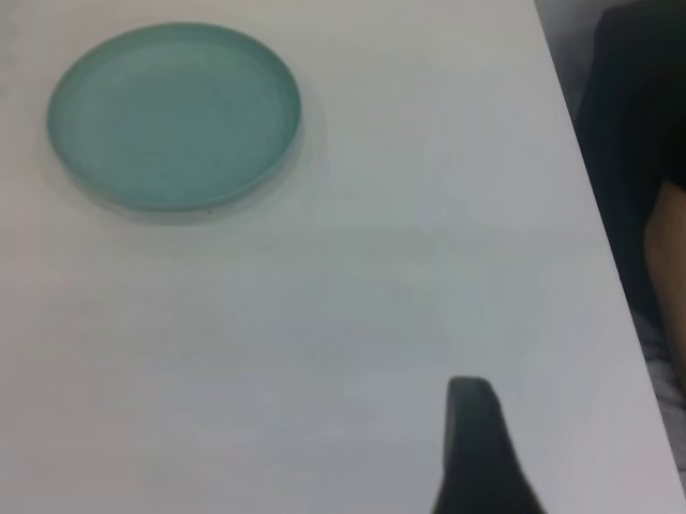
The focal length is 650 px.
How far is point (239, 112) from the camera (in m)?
0.560
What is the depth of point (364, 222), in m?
0.517
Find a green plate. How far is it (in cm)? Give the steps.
Location: (175, 117)
Endpoints: (48, 116), (299, 116)
Size in pixels = 299 - 48 = 251 px
Physical size ~ 20.5 cm
Depth = focal length * physical size / size in pixels = 650 * 20.5 / 251 = 53.1 cm
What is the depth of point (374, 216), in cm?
52.0
